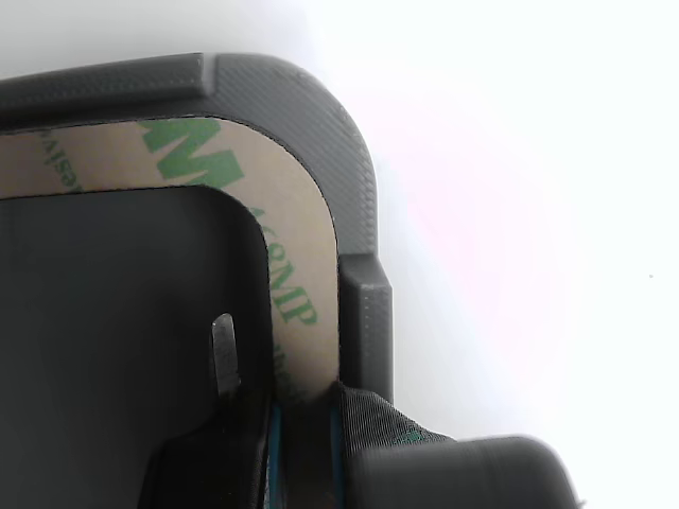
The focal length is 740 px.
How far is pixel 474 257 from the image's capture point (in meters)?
0.218

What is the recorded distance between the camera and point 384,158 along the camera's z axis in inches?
8.17

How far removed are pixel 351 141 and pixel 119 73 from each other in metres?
0.053

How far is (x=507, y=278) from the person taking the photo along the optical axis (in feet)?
0.723

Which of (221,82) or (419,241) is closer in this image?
(221,82)

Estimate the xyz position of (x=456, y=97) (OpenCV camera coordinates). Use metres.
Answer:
(0.030, -0.050, 0.204)

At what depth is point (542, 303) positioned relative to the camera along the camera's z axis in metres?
0.224

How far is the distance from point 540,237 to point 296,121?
0.098 m

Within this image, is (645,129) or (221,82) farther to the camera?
(645,129)

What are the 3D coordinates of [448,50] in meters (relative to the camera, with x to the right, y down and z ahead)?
(0.028, -0.064, 0.200)

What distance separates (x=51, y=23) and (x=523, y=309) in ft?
0.559

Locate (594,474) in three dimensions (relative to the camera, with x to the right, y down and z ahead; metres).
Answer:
(0.089, 0.074, 0.244)

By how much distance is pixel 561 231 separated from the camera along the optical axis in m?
0.218

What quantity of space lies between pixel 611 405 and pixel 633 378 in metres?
0.012

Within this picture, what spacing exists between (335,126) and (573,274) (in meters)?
0.105

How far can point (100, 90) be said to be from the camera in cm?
12.8

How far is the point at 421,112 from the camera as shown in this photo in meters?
0.205

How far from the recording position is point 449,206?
0.698 ft

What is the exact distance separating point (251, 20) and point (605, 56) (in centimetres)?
10.7

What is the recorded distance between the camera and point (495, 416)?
0.764 feet
